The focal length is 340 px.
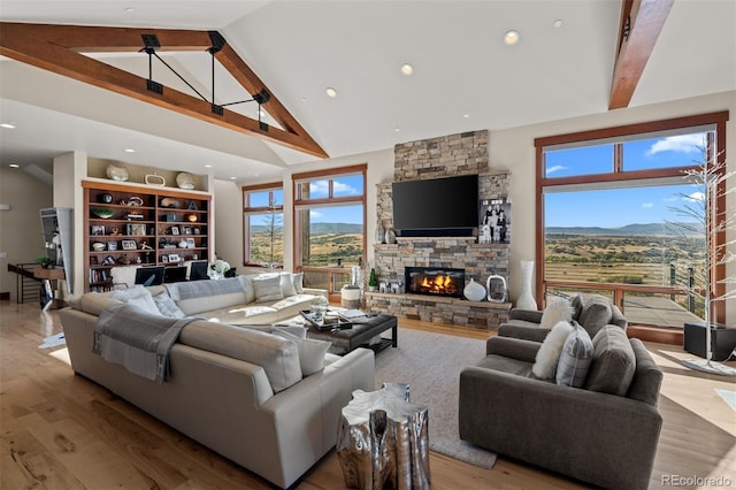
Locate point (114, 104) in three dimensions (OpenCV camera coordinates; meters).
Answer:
(-3.73, -2.07, 5.00)

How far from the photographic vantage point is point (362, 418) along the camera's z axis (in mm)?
1859

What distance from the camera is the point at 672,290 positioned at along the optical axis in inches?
179

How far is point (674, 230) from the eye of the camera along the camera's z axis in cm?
457

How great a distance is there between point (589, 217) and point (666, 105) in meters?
1.68

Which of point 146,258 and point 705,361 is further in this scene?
point 146,258

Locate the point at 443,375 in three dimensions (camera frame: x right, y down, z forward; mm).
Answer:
(787, 1363, 3543)

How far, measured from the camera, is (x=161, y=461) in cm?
216

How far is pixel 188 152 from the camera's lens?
6.43m

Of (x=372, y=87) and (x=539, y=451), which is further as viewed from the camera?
(x=372, y=87)

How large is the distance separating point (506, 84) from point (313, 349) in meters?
4.35

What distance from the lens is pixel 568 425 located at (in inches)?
75.9

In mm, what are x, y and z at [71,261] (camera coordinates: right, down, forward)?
(-5619, 316, 6438)

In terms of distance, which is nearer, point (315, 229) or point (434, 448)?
point (434, 448)

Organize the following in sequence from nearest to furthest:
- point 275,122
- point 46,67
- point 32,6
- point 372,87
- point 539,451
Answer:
point 539,451 → point 32,6 → point 46,67 → point 372,87 → point 275,122

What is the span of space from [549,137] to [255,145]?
18.6 feet

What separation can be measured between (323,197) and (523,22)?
507cm

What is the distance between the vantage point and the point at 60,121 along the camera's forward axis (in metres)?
4.68

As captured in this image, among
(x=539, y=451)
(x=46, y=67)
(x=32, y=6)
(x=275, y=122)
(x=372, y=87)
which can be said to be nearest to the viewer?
(x=539, y=451)

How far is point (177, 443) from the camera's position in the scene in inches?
92.8

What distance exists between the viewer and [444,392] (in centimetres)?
314

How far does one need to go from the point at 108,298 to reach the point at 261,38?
3863mm

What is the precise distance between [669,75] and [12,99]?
7.76 meters
